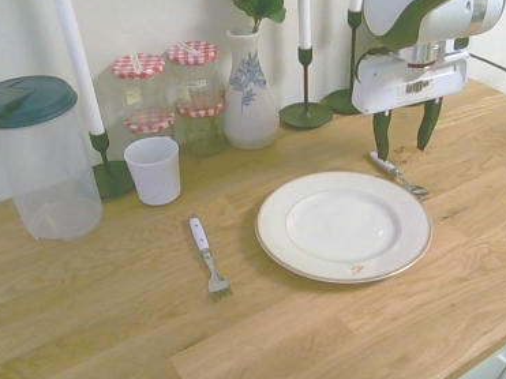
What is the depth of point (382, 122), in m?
0.838
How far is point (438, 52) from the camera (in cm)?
77.5
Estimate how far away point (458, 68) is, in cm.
84.3
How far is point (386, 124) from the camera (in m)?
0.845
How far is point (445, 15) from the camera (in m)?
0.635
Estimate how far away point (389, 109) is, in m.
0.831
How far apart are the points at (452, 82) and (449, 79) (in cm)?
0.9
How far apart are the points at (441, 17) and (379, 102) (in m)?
0.191
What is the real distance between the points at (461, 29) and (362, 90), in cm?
17.2
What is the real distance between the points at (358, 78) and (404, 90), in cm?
8.1
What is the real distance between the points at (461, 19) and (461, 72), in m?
0.211
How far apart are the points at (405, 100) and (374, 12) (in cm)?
21.0
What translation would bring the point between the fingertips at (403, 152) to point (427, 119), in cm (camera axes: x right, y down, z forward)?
3.6, -5.2, -2.1
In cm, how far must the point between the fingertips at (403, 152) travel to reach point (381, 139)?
7.0
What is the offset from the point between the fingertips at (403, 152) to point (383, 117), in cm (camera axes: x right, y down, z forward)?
-4.4, -4.6, -7.4
